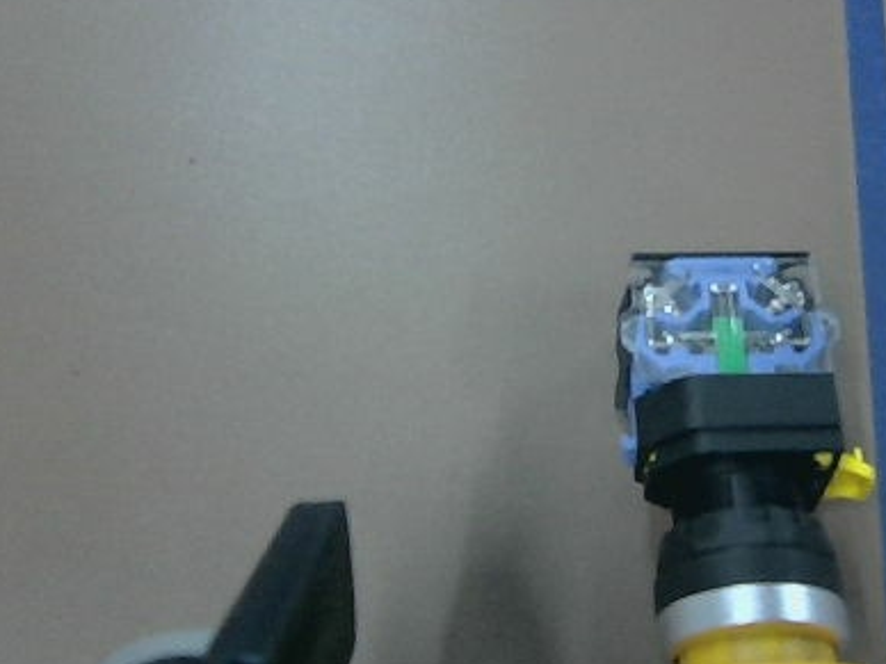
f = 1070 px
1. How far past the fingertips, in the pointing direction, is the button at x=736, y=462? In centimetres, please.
1.2 cm.
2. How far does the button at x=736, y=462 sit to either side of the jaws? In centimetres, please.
Right 1.1 cm.
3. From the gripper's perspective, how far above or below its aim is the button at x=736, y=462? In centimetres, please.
Up 0.6 cm.
